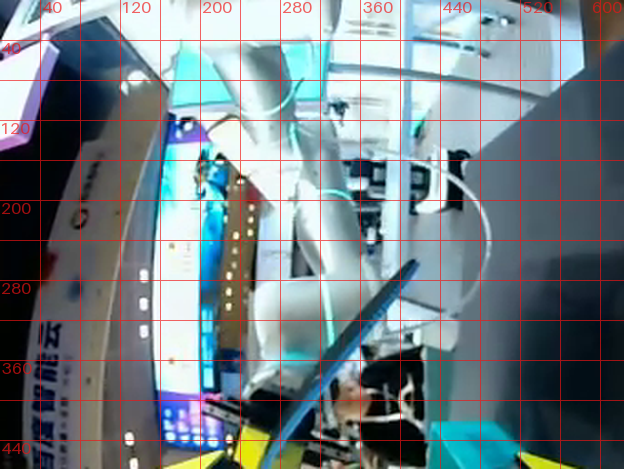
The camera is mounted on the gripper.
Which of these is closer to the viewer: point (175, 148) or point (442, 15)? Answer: Point (442, 15)
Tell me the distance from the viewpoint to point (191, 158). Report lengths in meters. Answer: 6.38m
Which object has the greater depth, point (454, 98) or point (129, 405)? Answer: Point (129, 405)
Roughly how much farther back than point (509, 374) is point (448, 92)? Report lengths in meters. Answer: 3.12m
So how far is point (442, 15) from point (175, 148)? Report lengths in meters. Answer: 5.03m
